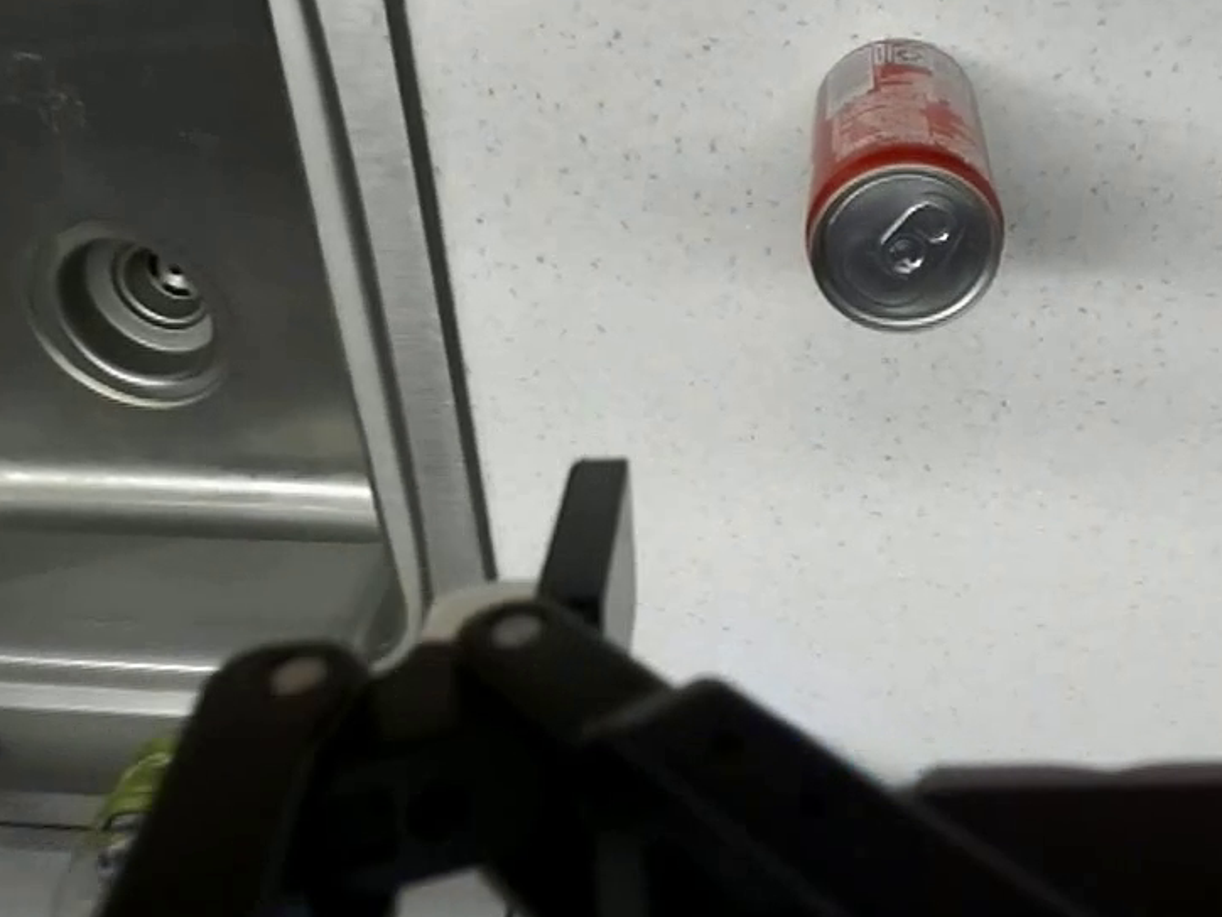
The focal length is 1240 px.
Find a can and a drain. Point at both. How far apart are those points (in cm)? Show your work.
Can: pixel (902, 193), depth ≈ 35.2 cm
Drain: pixel (122, 320), depth ≈ 70.1 cm
Offset in the image plane ≈ 39.3 cm
Depth offset = 70.1 - 35.2 = 34.9 cm
Straight-line distance = √(offset in the image plane² + depth offset²) = √(39.3² + 34.9²) = 52.6 cm
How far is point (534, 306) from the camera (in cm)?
49.9
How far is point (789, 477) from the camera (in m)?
0.536
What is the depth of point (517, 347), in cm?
51.0
